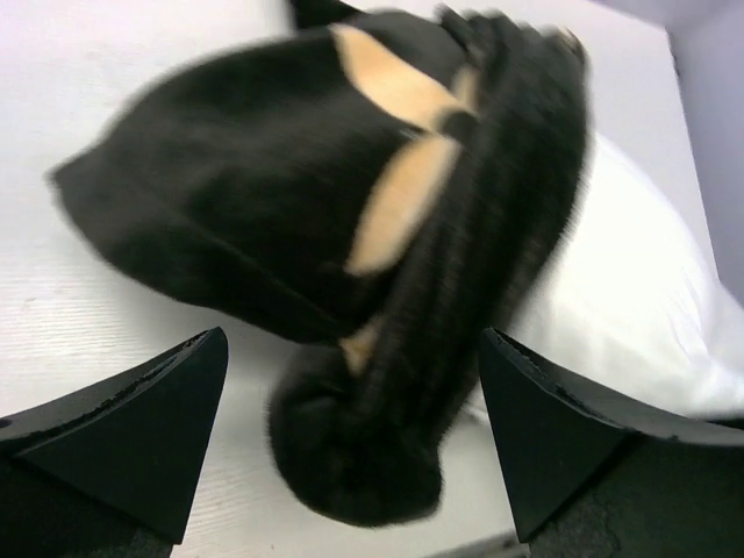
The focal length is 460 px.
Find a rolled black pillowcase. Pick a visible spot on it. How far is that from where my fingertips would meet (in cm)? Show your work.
Where the fingertips would meet: pixel (354, 337), depth ≈ 14.9 cm
Rolled black pillowcase: pixel (349, 233), depth ≈ 19.6 cm
Ahead = object depth − fingertip depth = 19.6 − 14.9 = 4.7 cm
Right of the fingertips ≈ -0.4 cm
Down from the fingertips ≈ -3.9 cm
Straight-line distance = √(ahead² + right² + down²) = √(4.7² + (-0.4)² + (-3.9)²) = 6.1 cm
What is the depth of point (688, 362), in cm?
24.3
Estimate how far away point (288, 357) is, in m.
0.40
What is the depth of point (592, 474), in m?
0.07
